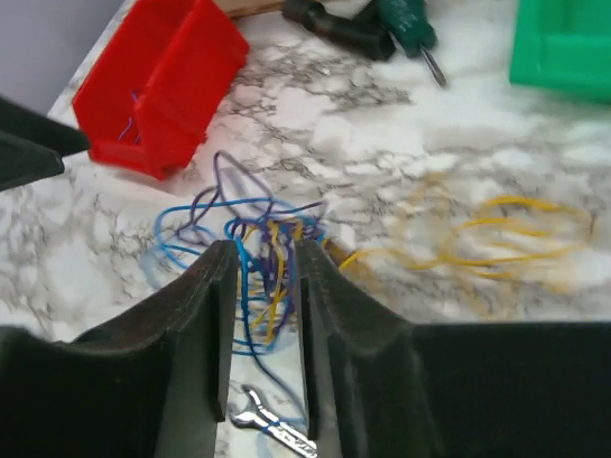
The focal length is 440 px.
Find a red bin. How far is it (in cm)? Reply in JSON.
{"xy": [149, 96], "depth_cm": 35.8}
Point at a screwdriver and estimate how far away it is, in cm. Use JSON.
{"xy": [400, 3], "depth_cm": 32.2}
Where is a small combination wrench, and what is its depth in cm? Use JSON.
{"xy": [256, 416], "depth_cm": 26.5}
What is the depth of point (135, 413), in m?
0.06
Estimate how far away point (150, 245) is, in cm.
39.0
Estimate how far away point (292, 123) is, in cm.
36.8
